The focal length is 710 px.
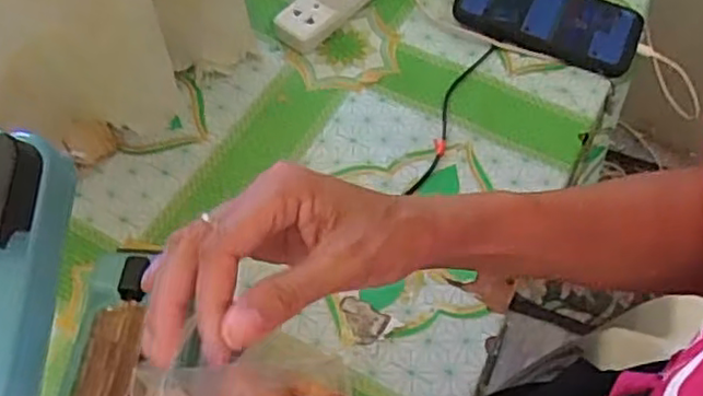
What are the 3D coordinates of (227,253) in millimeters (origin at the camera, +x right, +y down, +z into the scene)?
(-50, 22, 289)

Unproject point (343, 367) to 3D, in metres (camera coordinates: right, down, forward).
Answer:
(-0.005, 0.113, 0.485)

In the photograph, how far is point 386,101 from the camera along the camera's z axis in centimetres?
60.9

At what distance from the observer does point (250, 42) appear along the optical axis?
2.083 ft

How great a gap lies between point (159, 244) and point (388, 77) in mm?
241

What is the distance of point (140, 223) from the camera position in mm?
554

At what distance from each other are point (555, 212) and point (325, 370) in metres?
0.200

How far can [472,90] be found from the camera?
611 millimetres

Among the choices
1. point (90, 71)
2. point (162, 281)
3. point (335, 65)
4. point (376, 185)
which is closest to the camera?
point (162, 281)

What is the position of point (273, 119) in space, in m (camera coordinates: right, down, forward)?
(-0.065, -0.067, 0.597)

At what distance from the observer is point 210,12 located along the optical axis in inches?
23.25

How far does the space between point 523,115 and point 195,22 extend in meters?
0.284

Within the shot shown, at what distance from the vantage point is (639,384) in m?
0.449

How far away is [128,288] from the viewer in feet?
1.407

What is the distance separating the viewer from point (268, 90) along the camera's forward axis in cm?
61.0

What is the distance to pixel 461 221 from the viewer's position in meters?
0.341

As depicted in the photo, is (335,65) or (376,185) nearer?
(376,185)

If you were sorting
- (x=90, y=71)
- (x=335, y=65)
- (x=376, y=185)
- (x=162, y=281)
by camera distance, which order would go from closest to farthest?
(x=162, y=281) < (x=90, y=71) < (x=376, y=185) < (x=335, y=65)

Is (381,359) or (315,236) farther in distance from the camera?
(381,359)

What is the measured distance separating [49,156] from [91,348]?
0.515 feet

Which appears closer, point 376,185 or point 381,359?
point 381,359

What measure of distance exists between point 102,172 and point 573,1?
0.438m

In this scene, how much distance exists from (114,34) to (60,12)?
40 millimetres
